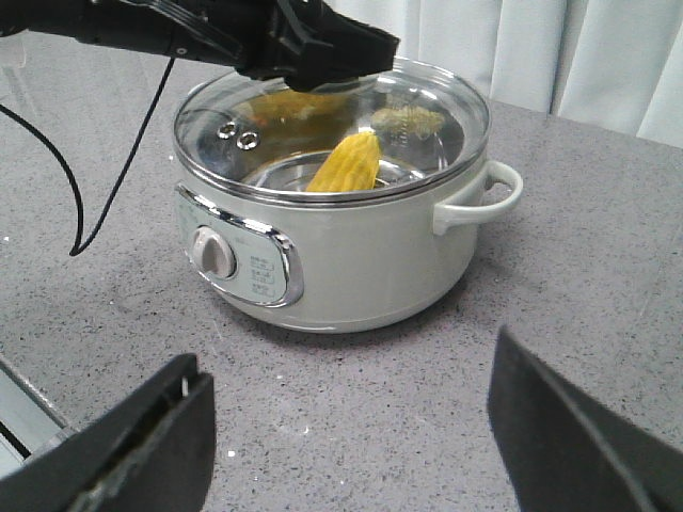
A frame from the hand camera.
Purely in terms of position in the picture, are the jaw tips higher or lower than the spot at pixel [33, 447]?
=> higher
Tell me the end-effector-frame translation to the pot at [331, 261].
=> left: 0.9 cm; down: 6.0 cm; forward: 21.7 cm
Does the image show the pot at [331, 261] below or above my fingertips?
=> above
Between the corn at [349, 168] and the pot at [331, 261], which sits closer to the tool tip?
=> the pot
